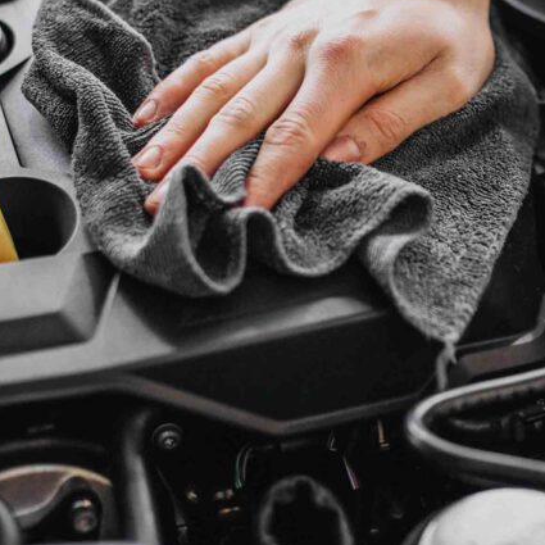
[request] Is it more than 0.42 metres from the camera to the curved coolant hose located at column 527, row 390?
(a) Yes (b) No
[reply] a
